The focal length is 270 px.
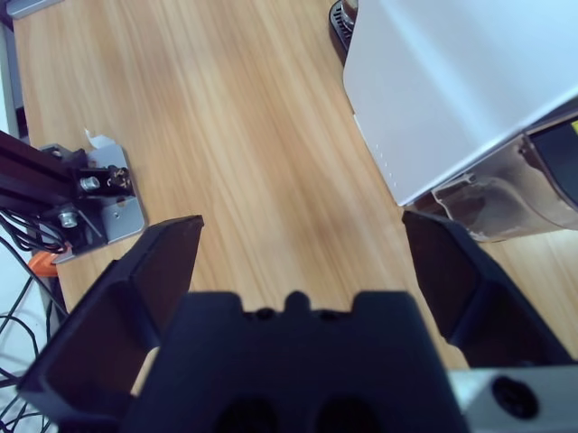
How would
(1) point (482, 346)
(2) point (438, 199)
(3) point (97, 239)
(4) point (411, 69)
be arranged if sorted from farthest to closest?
(3) point (97, 239) > (2) point (438, 199) > (4) point (411, 69) > (1) point (482, 346)

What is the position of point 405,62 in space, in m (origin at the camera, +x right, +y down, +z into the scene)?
(0.084, -0.129, 0.206)

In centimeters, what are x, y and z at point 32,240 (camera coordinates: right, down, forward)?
(-25.5, 1.1, 25.3)

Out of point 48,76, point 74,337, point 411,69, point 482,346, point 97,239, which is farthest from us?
point 48,76

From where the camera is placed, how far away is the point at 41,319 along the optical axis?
0.28 metres

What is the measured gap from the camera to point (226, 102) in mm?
328

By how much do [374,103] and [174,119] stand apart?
232 millimetres

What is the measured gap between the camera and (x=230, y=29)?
346mm

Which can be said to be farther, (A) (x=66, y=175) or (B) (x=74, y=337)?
(A) (x=66, y=175)

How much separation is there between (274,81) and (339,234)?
20.7 centimetres

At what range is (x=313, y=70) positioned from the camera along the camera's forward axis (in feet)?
1.11

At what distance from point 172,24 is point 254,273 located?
1.119 ft

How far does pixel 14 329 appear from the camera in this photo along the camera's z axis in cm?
28.0

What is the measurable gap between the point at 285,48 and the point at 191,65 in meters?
0.12

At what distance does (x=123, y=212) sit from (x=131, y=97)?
14.8 cm

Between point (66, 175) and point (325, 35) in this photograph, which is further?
point (325, 35)

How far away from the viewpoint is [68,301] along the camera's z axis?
28.4 centimetres

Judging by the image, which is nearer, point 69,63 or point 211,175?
point 211,175

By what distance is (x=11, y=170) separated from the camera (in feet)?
0.64

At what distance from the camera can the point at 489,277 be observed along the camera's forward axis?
0.08 m

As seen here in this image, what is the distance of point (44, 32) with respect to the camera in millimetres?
343

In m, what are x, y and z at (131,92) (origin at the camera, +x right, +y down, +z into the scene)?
(-0.204, -0.169, 0.328)

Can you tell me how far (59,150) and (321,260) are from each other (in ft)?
0.99
